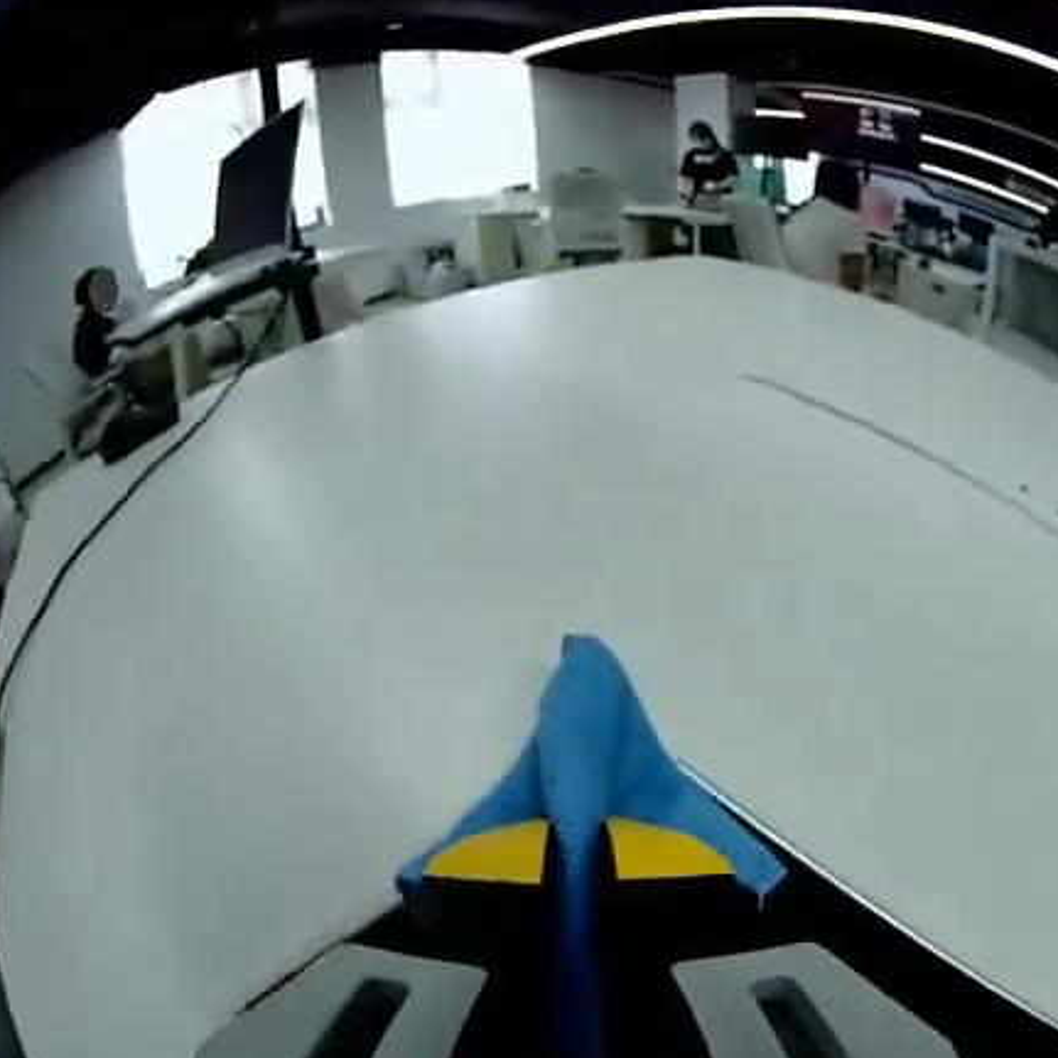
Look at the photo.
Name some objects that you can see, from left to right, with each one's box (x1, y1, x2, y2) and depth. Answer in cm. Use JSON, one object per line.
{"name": "office chair", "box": [545, 169, 624, 265], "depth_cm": 263.9}
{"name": "office chair", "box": [722, 194, 788, 270], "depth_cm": 138.7}

